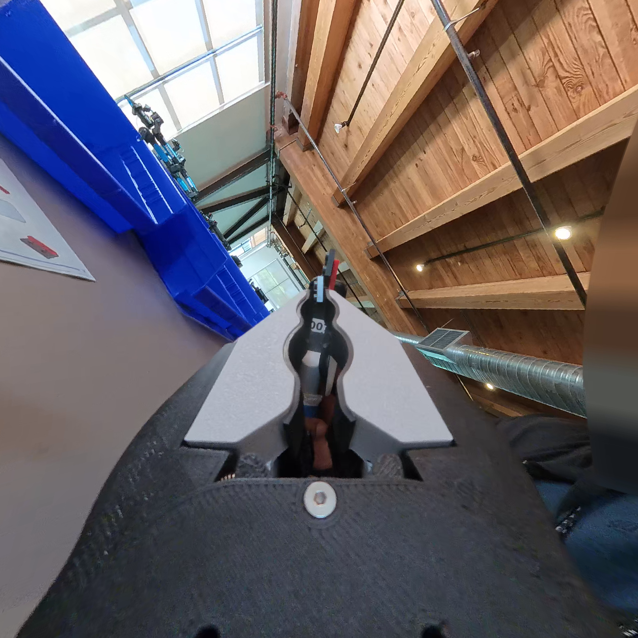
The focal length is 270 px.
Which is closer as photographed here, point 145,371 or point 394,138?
point 145,371

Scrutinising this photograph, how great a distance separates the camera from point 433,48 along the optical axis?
6.982 feet

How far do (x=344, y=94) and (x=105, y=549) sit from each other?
4834 millimetres

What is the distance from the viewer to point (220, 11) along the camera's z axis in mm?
2769

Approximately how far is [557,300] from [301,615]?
3.350 meters

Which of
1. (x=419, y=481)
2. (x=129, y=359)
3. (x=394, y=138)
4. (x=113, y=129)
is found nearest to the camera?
(x=419, y=481)

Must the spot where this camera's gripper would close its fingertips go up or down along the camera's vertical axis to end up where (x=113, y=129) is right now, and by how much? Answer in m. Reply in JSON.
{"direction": "up", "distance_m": 0.331}

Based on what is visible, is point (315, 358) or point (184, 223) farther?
point (184, 223)

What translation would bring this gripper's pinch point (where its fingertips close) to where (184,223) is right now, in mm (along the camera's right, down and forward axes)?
(-221, -141, 288)

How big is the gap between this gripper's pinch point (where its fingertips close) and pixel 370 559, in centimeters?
12.3

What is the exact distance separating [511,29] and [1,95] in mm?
2996

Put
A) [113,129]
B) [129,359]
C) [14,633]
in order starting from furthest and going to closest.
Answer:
[113,129] → [129,359] → [14,633]

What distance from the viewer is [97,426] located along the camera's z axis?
146 millimetres

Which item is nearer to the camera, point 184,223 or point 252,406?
point 252,406

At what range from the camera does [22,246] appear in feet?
0.601

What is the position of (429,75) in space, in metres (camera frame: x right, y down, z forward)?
(0.957, -2.108, 2.318)

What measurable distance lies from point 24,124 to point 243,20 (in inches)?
164.86

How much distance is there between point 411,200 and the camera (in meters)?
3.834

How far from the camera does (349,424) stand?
7.0 cm

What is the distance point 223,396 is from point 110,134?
65.9cm

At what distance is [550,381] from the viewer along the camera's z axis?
2331 mm

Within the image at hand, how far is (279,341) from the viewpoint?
0.315ft

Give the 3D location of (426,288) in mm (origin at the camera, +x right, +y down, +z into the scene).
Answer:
(1948, -553, 4865)

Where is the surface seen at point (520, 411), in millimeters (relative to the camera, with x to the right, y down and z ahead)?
(3230, 1480, 4297)

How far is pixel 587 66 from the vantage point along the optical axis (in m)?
1.709

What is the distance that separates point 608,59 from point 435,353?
2974mm

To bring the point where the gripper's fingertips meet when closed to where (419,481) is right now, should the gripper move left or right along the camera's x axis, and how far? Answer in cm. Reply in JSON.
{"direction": "right", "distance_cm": 2.1}
